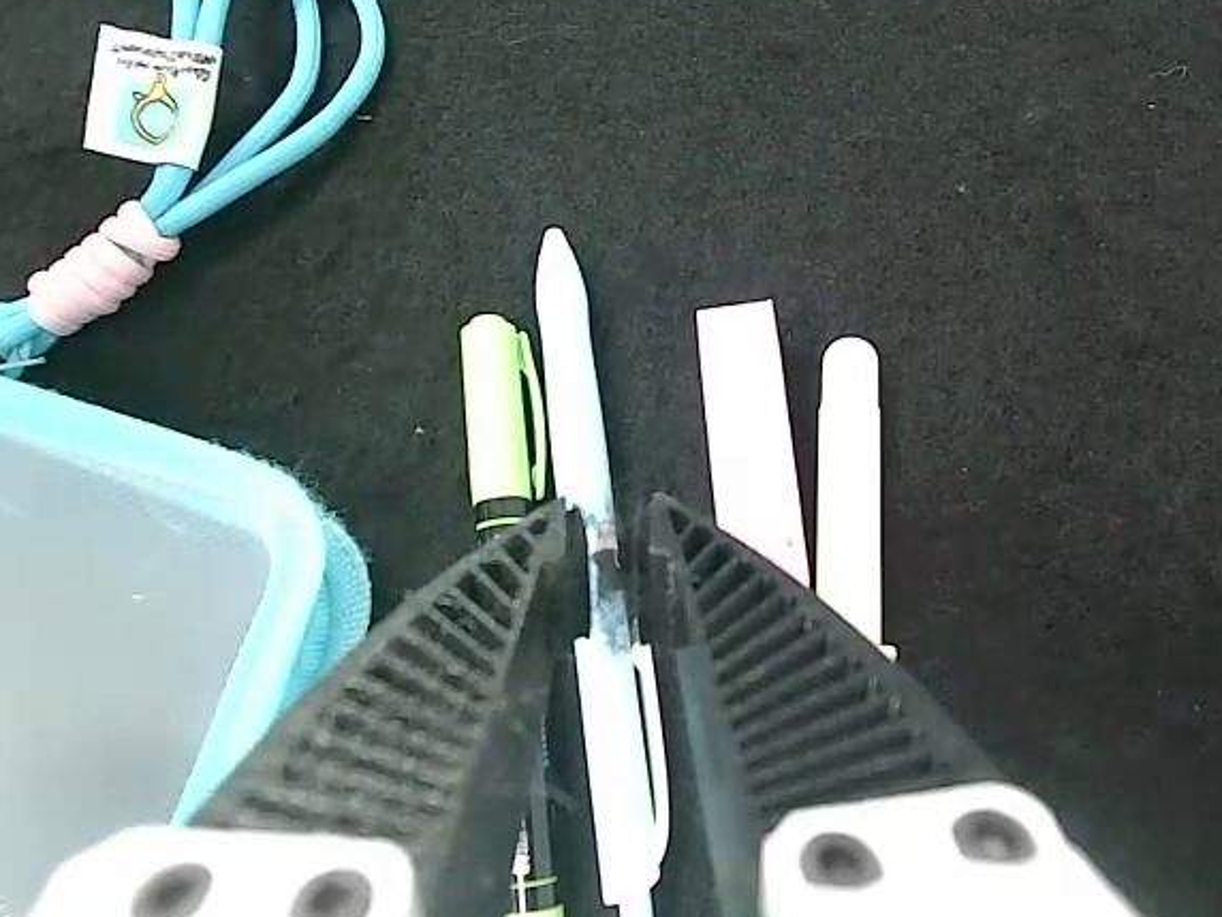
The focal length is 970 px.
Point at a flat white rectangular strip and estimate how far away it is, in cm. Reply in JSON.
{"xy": [748, 439], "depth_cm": 19.8}
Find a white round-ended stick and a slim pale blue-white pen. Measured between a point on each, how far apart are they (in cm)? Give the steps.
White round-ended stick: pixel (849, 482), depth ≈ 19.5 cm
Slim pale blue-white pen: pixel (575, 396), depth ≈ 20.0 cm
Gap in the image plane ≈ 5.8 cm
Depth gap = 20.0 - 19.5 = 0.5 cm
Distance = √(gap in the image plane² + depth gap²) = √(5.8² + 0.5²) = 5.8 cm
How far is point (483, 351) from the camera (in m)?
0.202
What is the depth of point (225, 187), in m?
0.228
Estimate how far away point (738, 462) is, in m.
0.197
